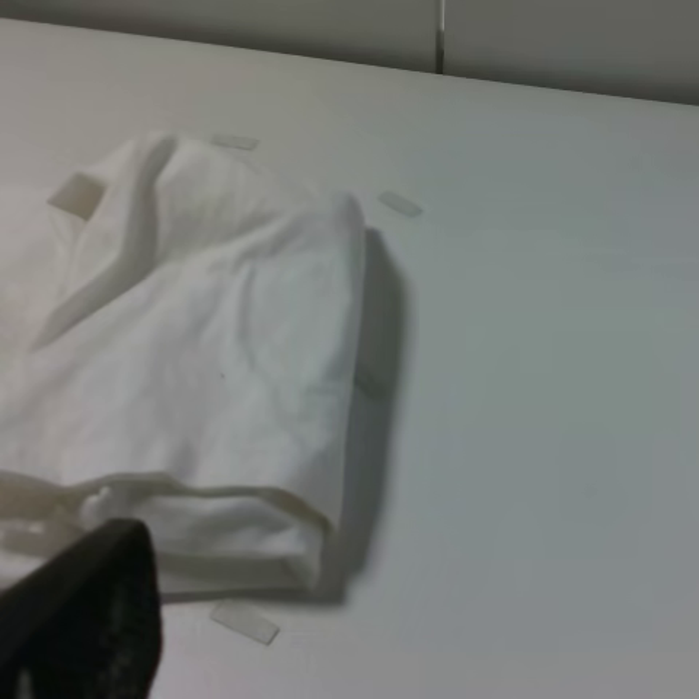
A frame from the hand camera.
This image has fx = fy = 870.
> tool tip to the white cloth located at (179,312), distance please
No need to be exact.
Around 31 centimetres.
